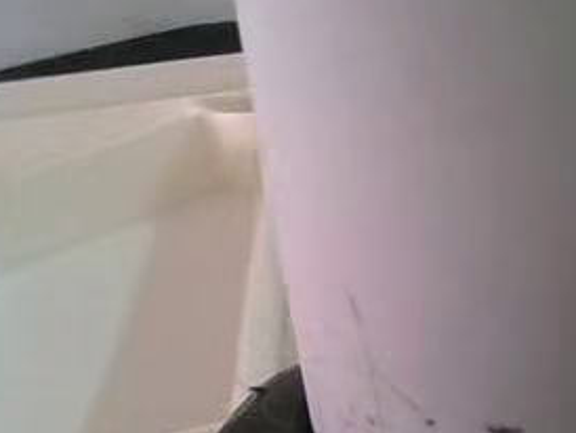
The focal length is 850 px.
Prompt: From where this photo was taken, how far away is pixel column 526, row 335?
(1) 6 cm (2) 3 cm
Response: 1

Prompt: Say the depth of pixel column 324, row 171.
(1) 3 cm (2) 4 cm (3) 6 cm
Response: 3

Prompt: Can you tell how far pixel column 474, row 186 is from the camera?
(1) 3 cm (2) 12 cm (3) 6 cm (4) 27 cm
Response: 3

